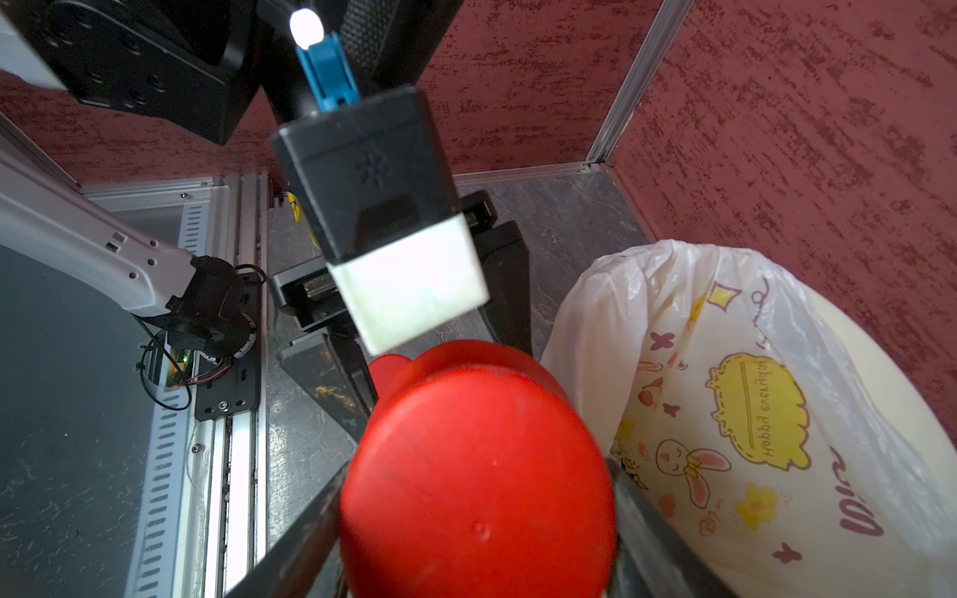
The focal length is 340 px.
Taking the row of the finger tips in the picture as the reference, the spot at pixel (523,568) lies below it.
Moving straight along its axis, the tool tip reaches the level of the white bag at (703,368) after 7.1 in.
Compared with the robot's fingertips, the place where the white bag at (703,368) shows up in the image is higher.
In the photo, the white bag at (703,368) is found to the right of the gripper.
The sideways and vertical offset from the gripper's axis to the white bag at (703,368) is 8.1 in right and 4.1 in down.
